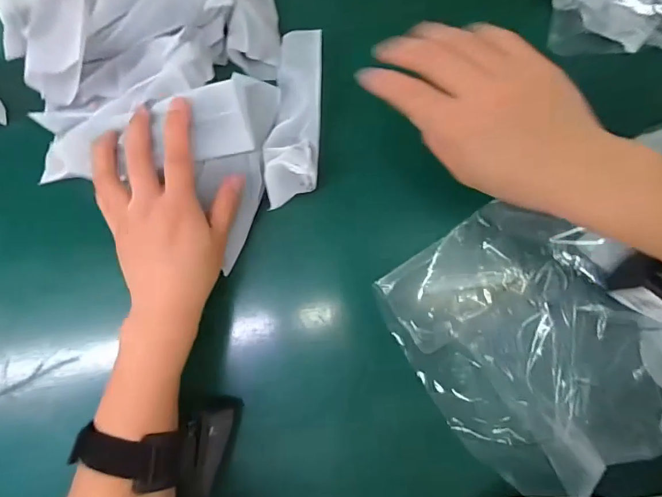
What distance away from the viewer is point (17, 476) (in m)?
0.43

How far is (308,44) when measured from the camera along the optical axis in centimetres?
33.2

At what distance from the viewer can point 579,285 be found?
0.34 metres

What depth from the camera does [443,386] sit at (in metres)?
0.35

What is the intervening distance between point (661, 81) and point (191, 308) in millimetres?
428

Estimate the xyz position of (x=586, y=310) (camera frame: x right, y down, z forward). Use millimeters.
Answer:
(199, 48, 334)

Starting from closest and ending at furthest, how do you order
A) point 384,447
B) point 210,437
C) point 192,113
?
point 192,113, point 210,437, point 384,447

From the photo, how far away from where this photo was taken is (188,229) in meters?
0.30

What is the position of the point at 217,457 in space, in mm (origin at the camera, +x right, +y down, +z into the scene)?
(-89, 161, 329)

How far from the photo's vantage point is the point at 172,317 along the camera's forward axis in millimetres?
292

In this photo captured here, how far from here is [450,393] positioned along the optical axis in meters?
0.34

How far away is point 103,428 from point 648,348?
0.39 meters

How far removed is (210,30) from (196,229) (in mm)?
170

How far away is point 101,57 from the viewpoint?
0.33 m

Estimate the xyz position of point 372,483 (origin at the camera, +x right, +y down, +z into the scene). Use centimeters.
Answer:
(3.8, 21.6, 39.6)

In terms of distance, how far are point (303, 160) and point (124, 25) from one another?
0.579 feet

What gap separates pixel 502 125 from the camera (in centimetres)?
24.2

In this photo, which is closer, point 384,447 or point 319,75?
point 319,75

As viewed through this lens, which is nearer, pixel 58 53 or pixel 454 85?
pixel 454 85

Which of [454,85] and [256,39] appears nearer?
[454,85]

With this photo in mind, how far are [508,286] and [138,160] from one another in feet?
1.00

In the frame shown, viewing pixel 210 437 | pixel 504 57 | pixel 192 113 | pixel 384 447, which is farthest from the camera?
pixel 384 447

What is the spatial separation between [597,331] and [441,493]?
193 millimetres
